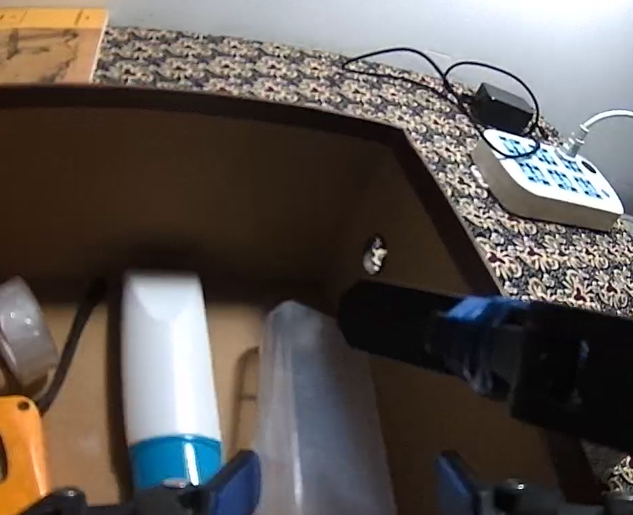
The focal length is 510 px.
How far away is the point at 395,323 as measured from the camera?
4.93 inches

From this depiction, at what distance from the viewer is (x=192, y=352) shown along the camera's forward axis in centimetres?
22.1

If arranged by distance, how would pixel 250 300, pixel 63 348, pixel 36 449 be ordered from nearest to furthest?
pixel 36 449, pixel 63 348, pixel 250 300

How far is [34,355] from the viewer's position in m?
0.18

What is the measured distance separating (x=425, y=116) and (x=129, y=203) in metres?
0.38

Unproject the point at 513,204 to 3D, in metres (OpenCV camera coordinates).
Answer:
(0.177, -0.052, 0.438)

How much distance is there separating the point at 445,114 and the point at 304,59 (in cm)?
16.7

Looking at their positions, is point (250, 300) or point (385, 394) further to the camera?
point (250, 300)

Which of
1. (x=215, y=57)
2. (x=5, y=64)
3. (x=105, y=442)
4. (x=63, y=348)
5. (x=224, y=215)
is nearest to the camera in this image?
(x=105, y=442)

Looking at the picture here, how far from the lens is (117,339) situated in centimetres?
23.3

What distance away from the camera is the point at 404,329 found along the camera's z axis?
0.404ft

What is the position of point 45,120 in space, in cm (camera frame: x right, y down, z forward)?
(-11.1, -5.9, 18.2)

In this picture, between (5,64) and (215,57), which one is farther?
(215,57)

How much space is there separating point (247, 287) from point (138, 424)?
10.9cm

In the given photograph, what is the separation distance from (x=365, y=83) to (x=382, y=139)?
1.050ft

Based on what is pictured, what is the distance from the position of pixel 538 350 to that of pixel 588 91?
0.78 m

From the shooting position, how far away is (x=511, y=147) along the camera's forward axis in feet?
1.52

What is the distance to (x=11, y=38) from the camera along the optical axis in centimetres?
37.7

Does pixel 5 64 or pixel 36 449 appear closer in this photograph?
pixel 36 449

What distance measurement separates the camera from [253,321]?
268 mm

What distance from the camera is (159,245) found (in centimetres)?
24.7

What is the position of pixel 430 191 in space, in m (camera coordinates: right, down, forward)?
(0.048, -0.029, 0.215)

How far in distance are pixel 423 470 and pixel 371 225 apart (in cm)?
12.1
